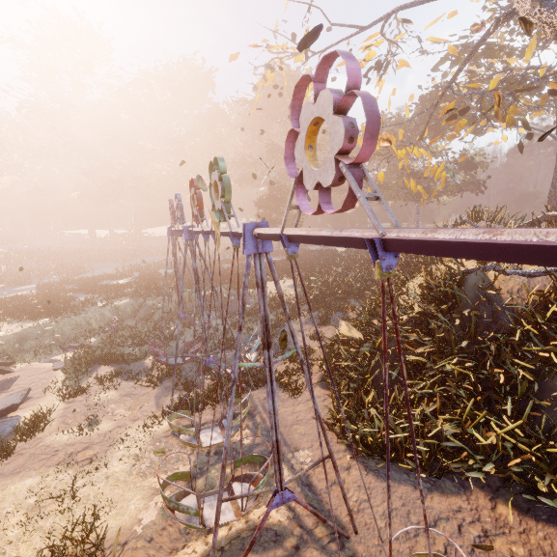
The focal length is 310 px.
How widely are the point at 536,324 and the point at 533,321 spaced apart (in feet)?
1.67

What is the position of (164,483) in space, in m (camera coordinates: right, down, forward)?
(-2.41, 4.32, 6.31)

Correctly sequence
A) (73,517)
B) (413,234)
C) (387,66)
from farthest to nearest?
(387,66)
(73,517)
(413,234)

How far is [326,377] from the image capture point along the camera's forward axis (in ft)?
37.0

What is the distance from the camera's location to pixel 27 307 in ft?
71.1

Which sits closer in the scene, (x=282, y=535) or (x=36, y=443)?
(x=282, y=535)

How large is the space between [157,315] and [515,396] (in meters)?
19.7

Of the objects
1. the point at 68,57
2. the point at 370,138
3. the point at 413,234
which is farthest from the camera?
the point at 68,57

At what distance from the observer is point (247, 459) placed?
288 inches

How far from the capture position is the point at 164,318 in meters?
21.0

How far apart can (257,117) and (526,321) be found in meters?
49.3

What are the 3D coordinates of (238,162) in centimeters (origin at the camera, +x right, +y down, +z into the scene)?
(-635, -1836, 4970)

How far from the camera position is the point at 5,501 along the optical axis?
24.0ft

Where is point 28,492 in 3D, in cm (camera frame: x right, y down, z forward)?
(-633, 542, 747)

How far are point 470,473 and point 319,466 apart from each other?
11.1ft

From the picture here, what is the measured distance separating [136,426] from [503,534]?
32.4 ft

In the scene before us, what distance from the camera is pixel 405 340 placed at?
1015cm

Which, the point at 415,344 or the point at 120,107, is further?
the point at 120,107

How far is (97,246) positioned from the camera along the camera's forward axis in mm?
56822

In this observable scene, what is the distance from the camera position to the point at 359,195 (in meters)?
2.11

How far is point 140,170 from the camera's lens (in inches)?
2505

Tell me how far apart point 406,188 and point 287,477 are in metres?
38.6

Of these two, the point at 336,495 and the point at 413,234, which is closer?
the point at 413,234
